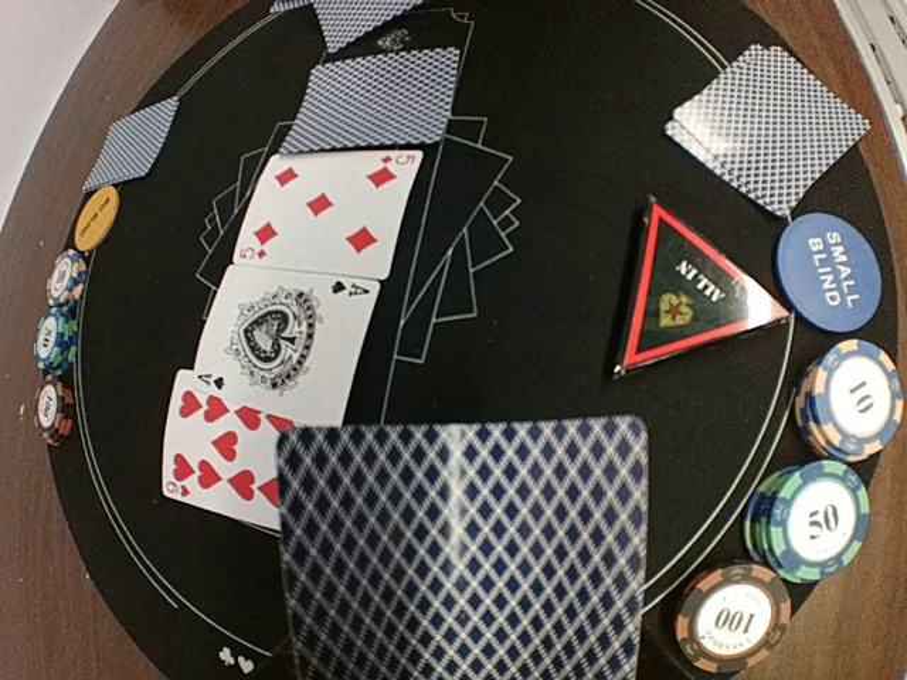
Reaching the red triangle marker at (695, 298) means the fingers travel 7.5 cm right, 4.3 cm up and 8.0 cm forward.
Relative to the jaws and in their own frame, the blue button disc at (826, 265) is 13.4 cm right, 5.8 cm up and 8.2 cm forward.
